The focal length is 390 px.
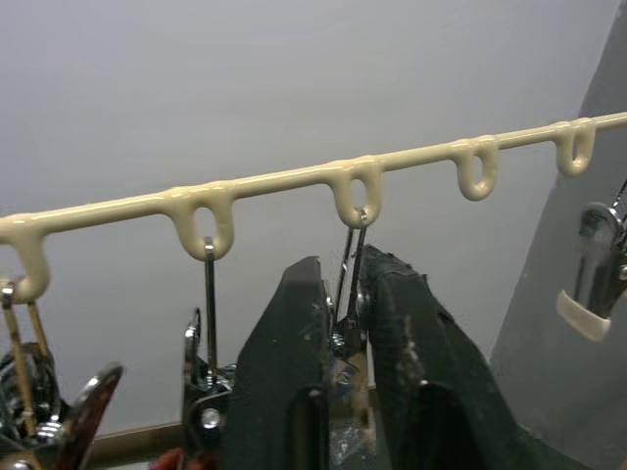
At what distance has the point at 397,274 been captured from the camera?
0.274 feet

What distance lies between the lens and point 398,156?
4.47 inches

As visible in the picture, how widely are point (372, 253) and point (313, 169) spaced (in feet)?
0.089

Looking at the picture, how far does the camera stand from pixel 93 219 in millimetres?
98

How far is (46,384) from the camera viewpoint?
0.135 metres

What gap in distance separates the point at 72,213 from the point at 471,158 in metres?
0.114

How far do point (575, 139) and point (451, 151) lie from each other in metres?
0.056

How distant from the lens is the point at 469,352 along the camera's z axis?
0.067m

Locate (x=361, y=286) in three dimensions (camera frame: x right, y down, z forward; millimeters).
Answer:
(12, 13, 93)

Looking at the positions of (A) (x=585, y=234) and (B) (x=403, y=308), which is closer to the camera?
(B) (x=403, y=308)

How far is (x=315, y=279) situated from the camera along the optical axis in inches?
3.42

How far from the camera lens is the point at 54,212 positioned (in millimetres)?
94

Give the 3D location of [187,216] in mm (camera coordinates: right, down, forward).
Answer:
(-32, -4, 99)

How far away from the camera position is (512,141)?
126 mm

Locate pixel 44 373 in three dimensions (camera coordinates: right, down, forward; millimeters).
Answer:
(-93, 49, 132)

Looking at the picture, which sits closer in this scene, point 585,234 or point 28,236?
point 28,236

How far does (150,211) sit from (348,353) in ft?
0.199

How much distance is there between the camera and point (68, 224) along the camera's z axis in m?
0.096
